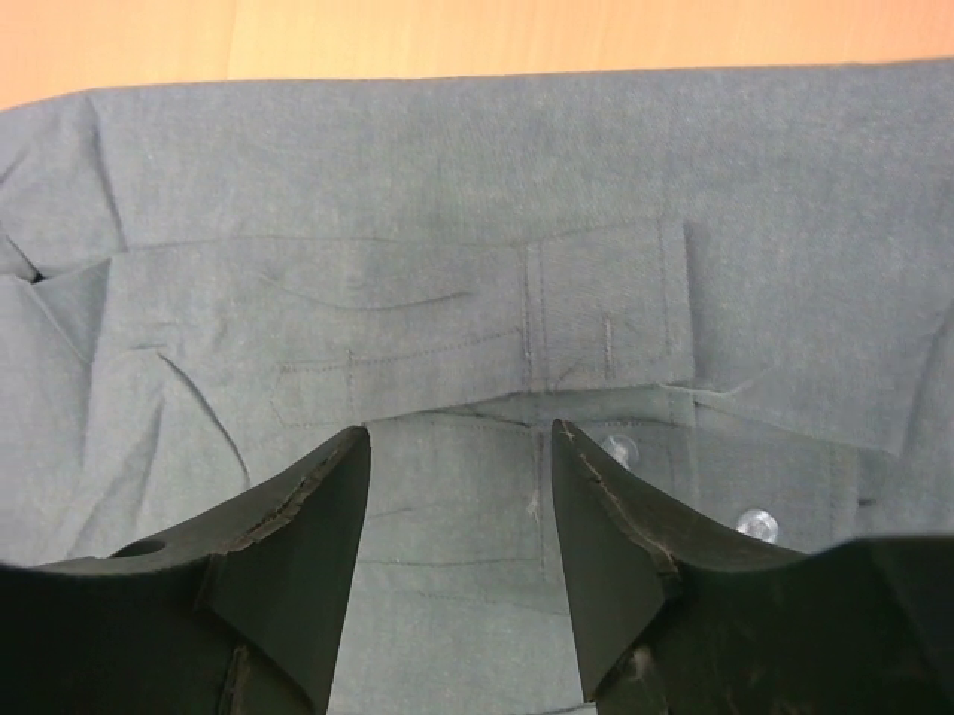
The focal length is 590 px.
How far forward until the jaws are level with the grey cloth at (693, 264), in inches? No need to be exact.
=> That'd be 2 inches.
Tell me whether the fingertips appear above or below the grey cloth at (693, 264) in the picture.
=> The fingertips appear below the grey cloth at (693, 264) in the picture.
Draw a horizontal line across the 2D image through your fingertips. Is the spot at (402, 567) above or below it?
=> In the 2D image, the spot at (402, 567) is below the fingertips.
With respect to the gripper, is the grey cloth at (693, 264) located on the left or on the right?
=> My answer: right.
